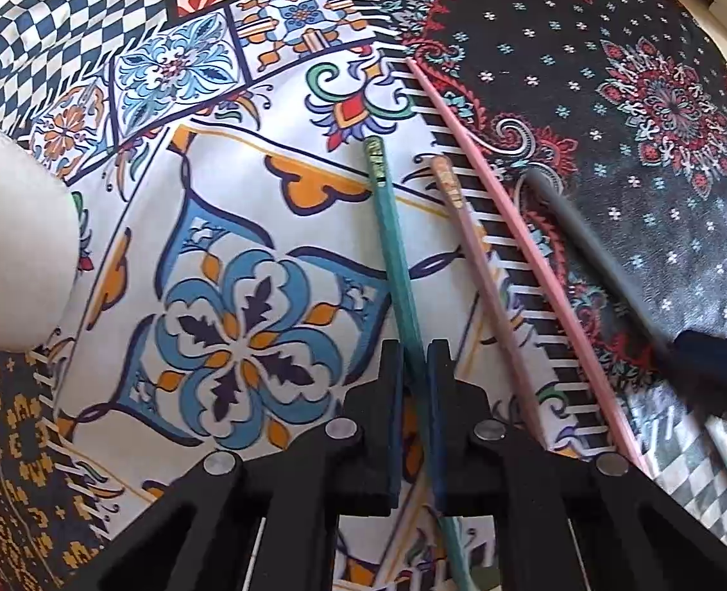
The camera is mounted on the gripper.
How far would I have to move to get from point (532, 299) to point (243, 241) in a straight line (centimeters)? 10.7 cm
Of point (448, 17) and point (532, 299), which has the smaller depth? point (532, 299)
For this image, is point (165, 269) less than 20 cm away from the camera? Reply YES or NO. YES
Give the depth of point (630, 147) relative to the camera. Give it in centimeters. 14.4 cm
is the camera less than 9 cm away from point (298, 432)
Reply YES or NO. NO
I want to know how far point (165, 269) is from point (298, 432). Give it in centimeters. 7.6 cm
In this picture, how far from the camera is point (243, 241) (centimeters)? 13.8 cm
